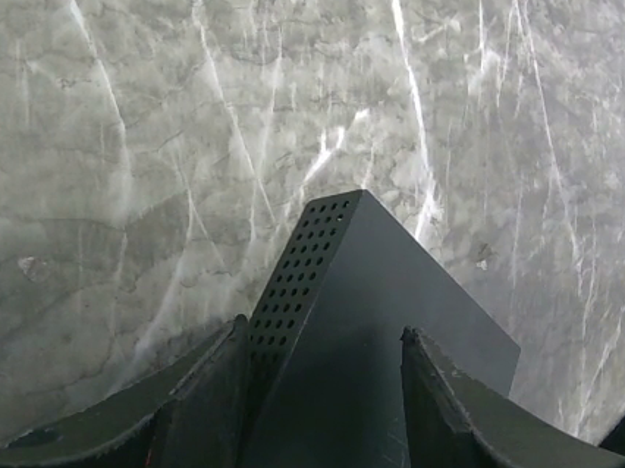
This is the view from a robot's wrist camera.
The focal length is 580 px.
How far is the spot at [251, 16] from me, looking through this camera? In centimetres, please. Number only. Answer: 17.9
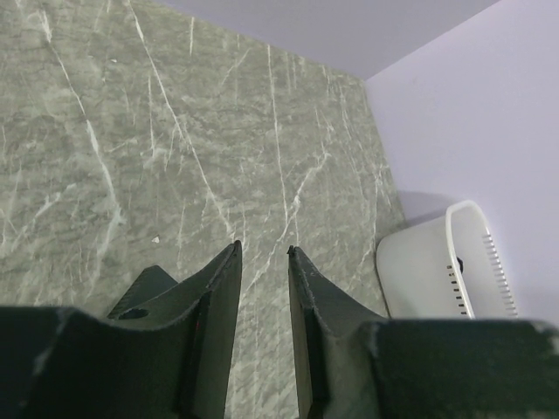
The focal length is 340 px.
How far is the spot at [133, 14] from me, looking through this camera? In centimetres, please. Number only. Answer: 39.0
